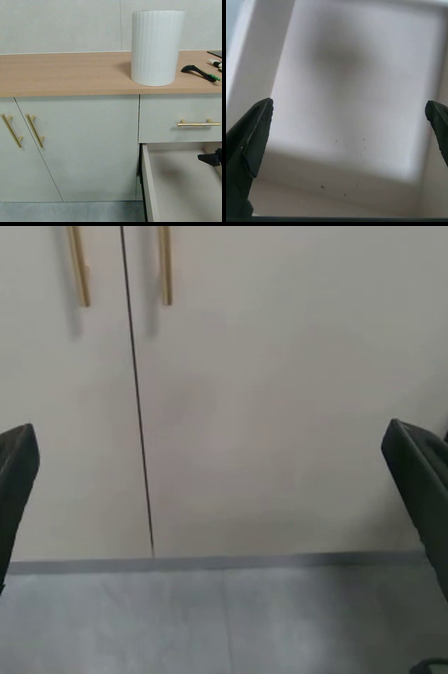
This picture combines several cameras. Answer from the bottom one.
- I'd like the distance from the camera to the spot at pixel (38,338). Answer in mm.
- Roughly 483 millimetres.
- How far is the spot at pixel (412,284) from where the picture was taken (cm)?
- 49 centimetres from the camera.
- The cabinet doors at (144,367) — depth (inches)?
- About 20 inches from the camera.
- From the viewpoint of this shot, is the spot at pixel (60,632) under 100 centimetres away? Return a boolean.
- true
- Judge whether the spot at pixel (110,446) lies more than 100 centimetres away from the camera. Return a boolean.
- false
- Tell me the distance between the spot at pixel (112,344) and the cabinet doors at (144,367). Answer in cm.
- roughly 4 centimetres
